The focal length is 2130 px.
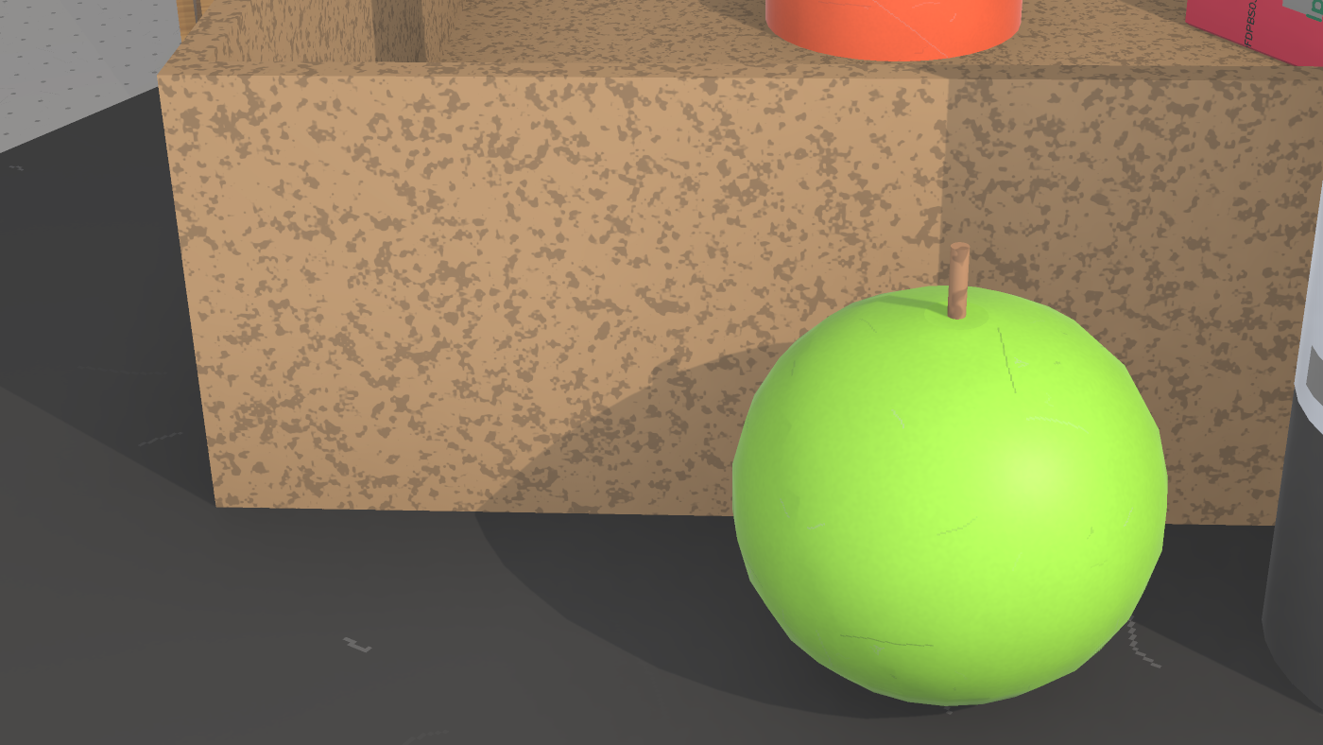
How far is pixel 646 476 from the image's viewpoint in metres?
0.34

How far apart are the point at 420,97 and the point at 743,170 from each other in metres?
0.05

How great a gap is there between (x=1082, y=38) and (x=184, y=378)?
25.5 cm

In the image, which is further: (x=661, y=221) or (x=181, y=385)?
(x=181, y=385)

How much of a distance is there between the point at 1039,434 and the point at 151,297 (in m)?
0.21

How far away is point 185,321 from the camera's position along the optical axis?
16.13 inches

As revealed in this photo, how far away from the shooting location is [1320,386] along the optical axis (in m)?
0.28

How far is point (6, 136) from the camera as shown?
2.47 meters

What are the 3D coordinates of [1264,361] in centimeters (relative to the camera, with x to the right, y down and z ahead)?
(9.2, -0.2, 32.5)

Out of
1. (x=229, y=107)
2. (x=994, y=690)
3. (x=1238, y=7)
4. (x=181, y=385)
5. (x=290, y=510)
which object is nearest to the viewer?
(x=994, y=690)

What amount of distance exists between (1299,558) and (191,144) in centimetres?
17.2

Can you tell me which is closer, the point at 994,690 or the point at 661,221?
the point at 994,690

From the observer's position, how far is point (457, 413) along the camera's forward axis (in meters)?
0.34

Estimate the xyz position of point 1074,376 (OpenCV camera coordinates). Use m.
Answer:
(0.054, 0.001, 0.277)

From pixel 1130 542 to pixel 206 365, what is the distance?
148mm

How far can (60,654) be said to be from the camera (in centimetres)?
31.4

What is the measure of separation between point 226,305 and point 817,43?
23.3cm

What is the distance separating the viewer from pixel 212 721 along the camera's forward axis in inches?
11.78

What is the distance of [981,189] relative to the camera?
0.32m

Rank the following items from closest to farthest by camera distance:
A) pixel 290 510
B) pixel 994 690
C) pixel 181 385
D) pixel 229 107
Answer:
1. pixel 994 690
2. pixel 229 107
3. pixel 290 510
4. pixel 181 385

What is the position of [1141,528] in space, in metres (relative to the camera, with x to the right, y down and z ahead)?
(0.063, 0.020, 0.278)

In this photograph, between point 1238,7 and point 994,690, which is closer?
point 994,690

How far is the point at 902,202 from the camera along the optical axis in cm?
31.7
